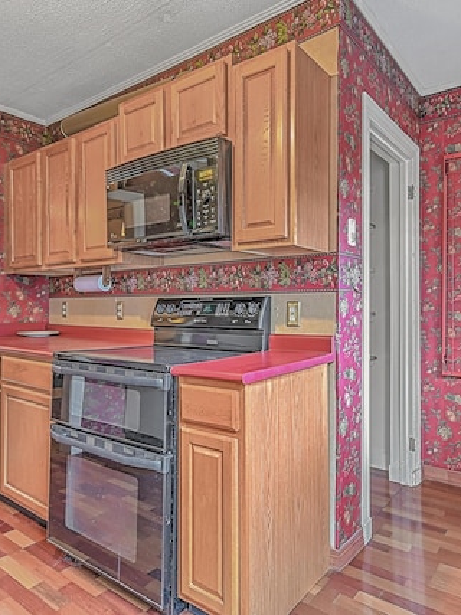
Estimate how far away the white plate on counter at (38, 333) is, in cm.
323.9
